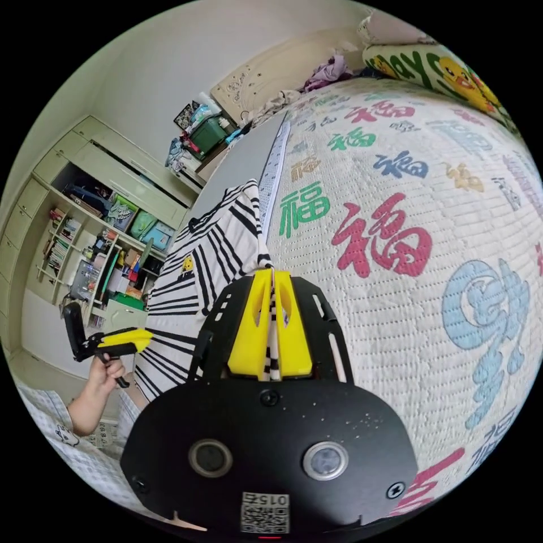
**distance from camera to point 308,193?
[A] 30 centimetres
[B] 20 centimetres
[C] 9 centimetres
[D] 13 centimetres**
[A] 30 centimetres

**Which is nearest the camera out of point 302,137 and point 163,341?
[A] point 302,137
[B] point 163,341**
[B] point 163,341

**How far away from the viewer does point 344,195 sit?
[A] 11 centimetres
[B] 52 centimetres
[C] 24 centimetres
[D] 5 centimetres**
[C] 24 centimetres

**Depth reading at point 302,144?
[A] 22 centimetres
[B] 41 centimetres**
[B] 41 centimetres

